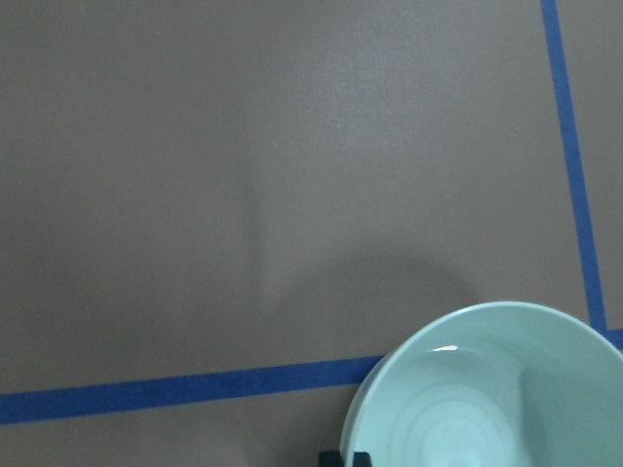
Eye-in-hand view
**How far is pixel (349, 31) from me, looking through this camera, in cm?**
20.8 cm.

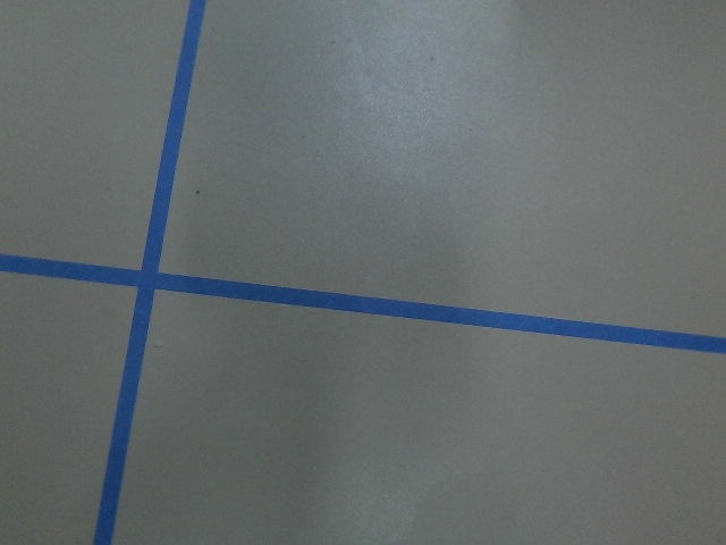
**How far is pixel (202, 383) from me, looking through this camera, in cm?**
31.1 cm.

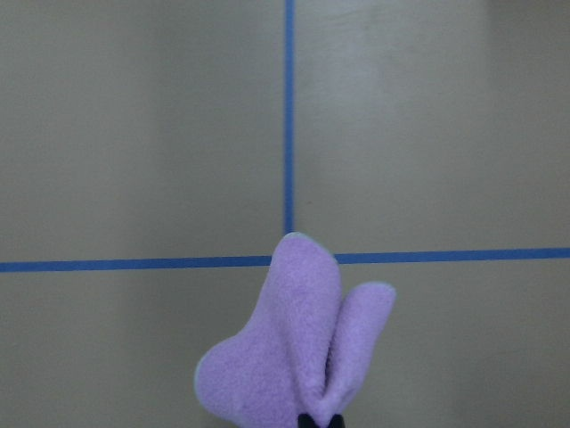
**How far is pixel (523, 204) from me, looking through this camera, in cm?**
40.4 cm.

